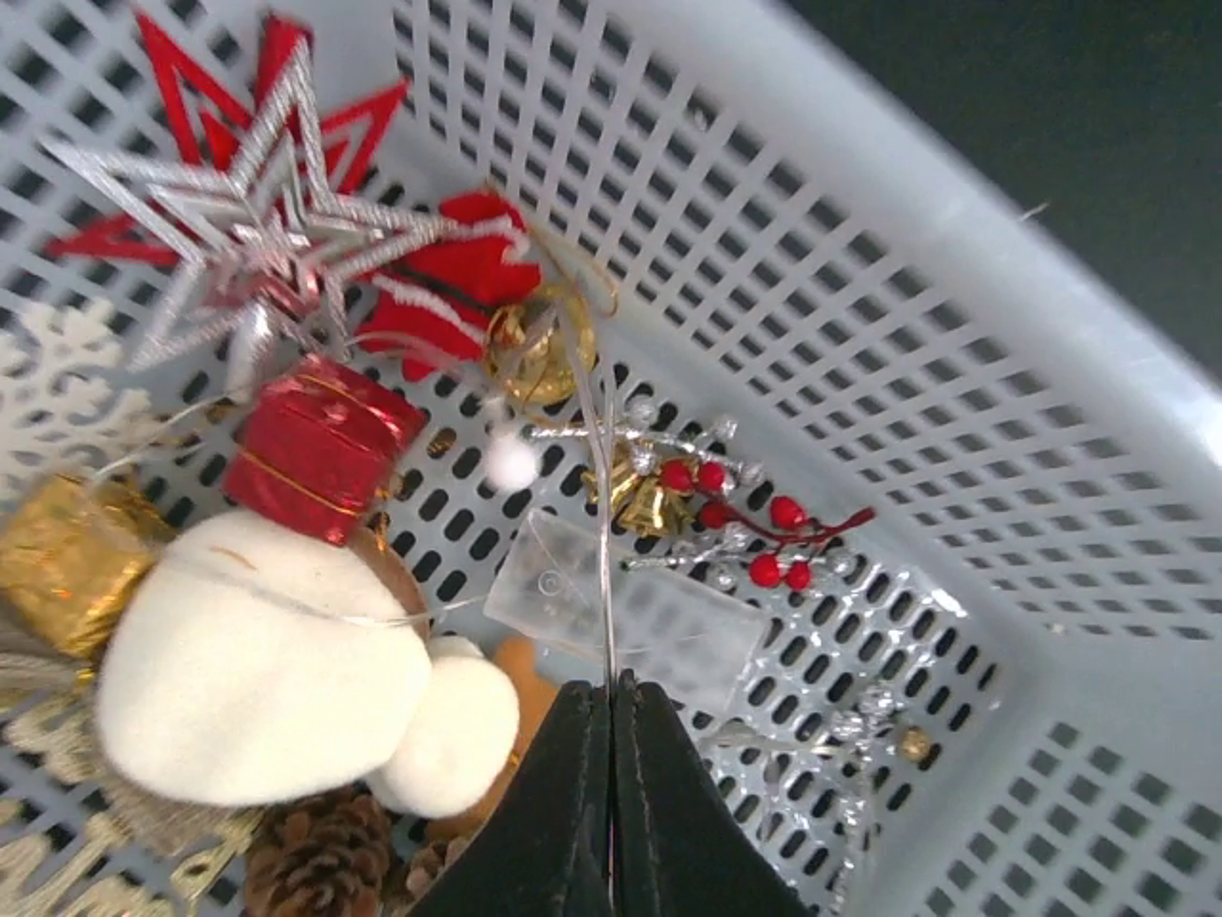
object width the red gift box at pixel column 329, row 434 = 3.6 cm.
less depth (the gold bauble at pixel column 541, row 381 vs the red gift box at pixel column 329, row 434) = The red gift box.
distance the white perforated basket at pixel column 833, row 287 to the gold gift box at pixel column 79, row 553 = 19.2 cm.
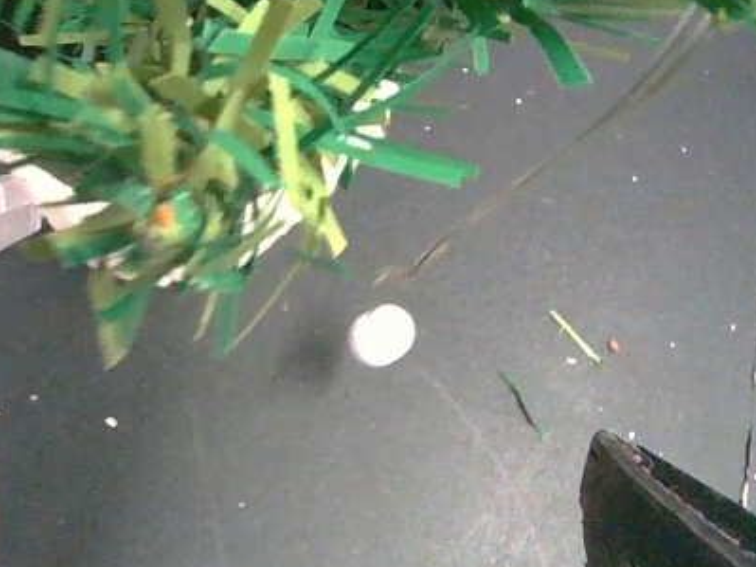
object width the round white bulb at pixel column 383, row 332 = 1.9 cm.
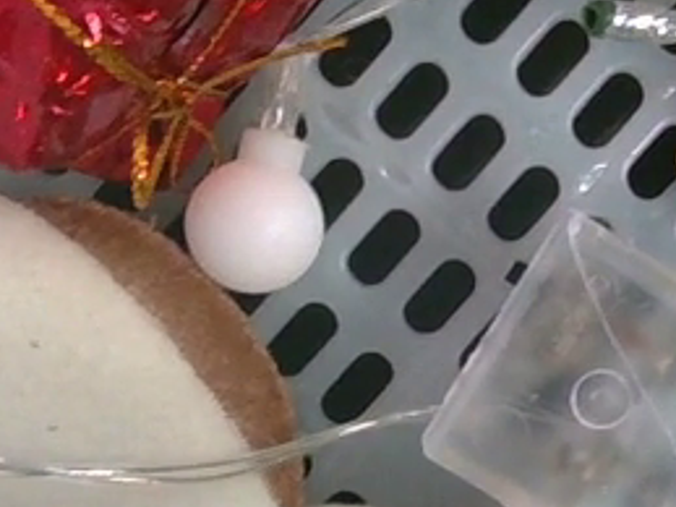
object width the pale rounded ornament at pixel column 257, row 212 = 1.5 cm.
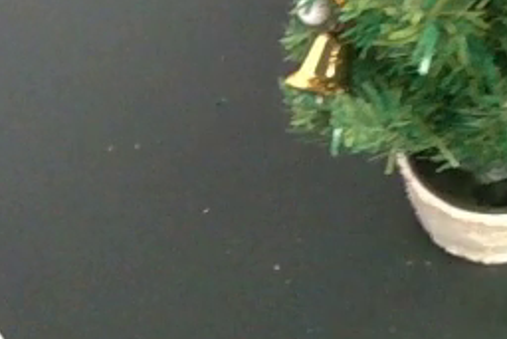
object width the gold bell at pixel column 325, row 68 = 2.3 cm.
